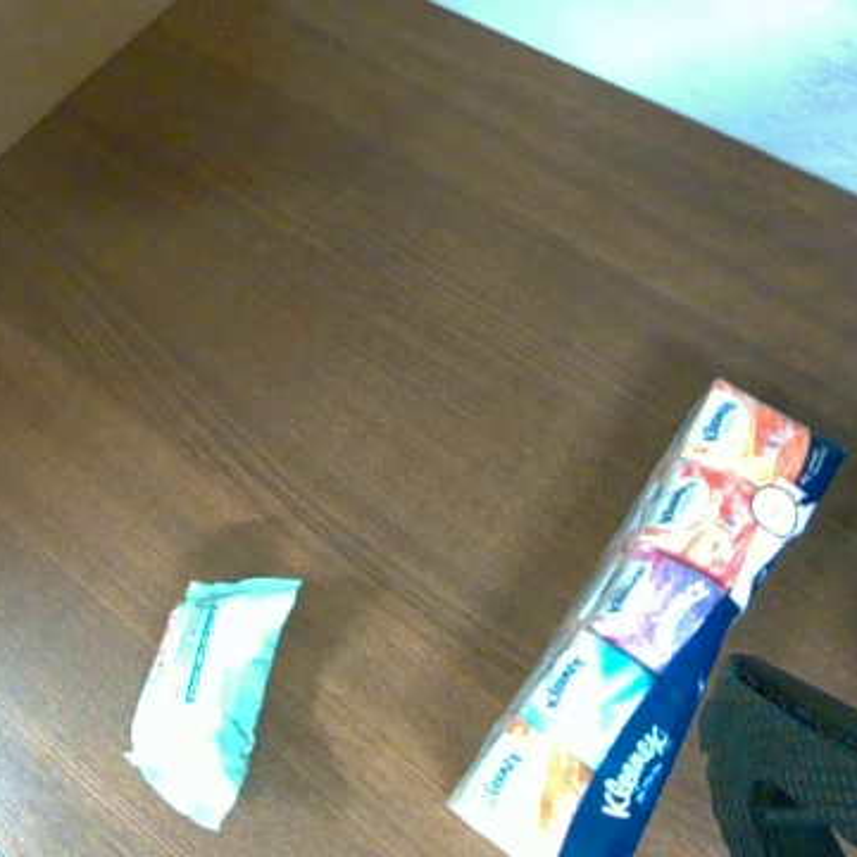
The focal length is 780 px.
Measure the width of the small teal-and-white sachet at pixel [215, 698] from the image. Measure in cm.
6.1 cm

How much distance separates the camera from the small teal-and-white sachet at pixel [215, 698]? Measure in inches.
15.2 in

